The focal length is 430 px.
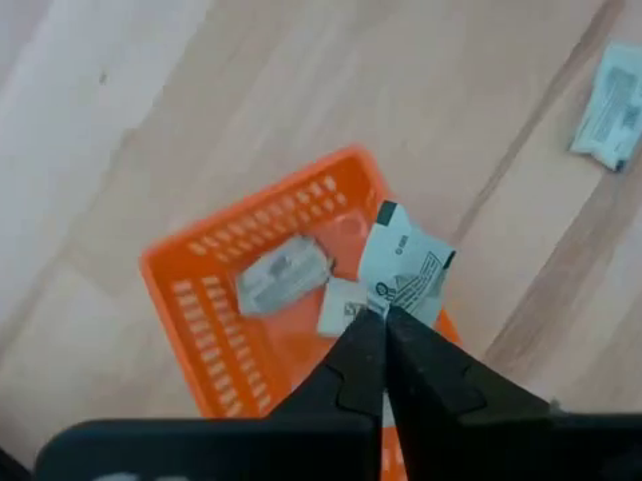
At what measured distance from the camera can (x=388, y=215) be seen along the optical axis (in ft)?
0.357

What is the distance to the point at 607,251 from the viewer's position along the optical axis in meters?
0.211

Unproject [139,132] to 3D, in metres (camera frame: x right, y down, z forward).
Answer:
(-0.105, -0.063, 0.256)

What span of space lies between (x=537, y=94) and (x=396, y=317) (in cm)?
18.1

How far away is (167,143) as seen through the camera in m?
0.253

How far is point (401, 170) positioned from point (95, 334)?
19.9cm

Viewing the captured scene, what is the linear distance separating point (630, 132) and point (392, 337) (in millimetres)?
199

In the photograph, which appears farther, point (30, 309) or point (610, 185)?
point (30, 309)

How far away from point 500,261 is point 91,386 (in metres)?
0.241

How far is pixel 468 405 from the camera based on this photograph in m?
0.059

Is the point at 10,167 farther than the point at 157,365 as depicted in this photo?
Yes

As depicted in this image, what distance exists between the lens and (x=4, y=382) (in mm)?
265

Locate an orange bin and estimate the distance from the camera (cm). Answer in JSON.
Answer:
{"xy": [211, 318], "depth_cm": 21.5}

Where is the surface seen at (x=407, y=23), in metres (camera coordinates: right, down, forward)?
(0.047, -0.117, 0.232)

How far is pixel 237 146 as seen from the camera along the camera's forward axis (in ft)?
0.807

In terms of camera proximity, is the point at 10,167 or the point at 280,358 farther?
the point at 10,167

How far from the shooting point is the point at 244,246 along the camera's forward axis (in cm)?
22.1

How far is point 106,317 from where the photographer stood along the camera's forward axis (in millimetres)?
256
